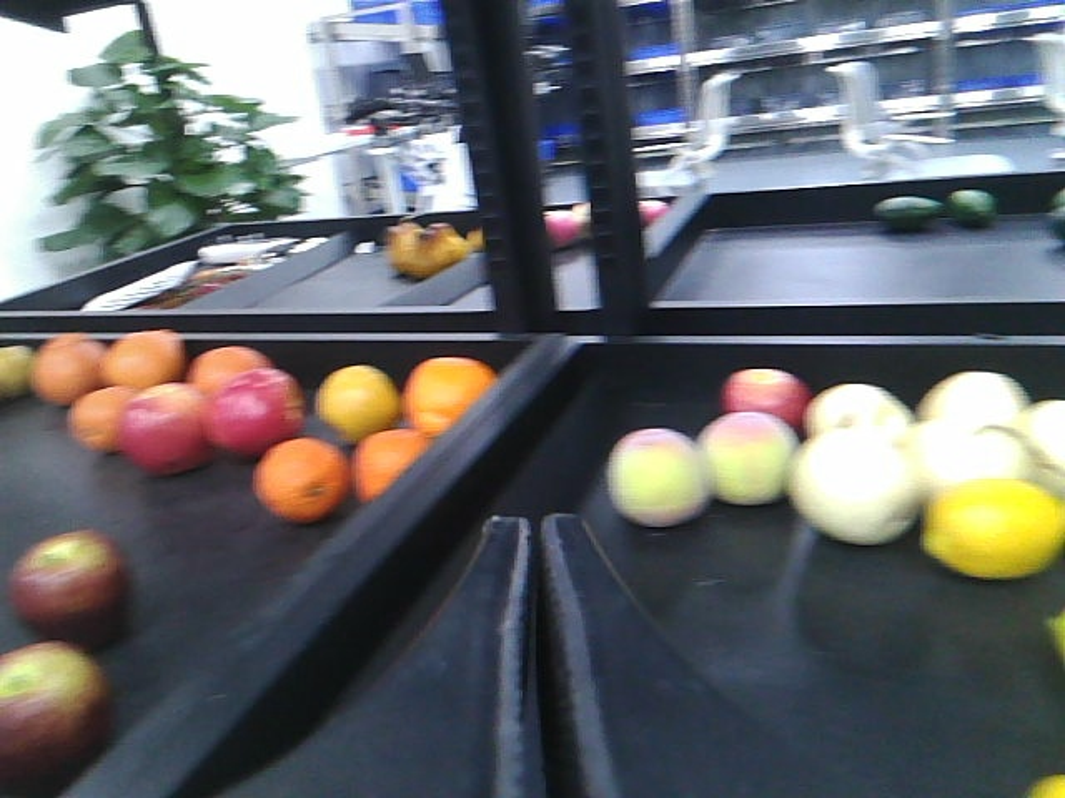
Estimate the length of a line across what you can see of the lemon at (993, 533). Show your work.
Actual size ≈ 6.4 cm
Opposite edges: (993, 479), (993, 577)
Size in pixels = 577 - 479 = 98 px
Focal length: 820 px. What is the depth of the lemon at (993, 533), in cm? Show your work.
Depth = focal length × actual size / size in pixels = 820 × 6.4 / 98 = 53.6 cm
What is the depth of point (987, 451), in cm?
59.0
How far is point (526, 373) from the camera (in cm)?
84.5
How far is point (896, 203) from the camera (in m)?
1.417
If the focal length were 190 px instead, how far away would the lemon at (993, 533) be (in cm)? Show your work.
Depth = focal length × actual size / size in pixels = 190 × 6.4 / 98 = 12.4 cm
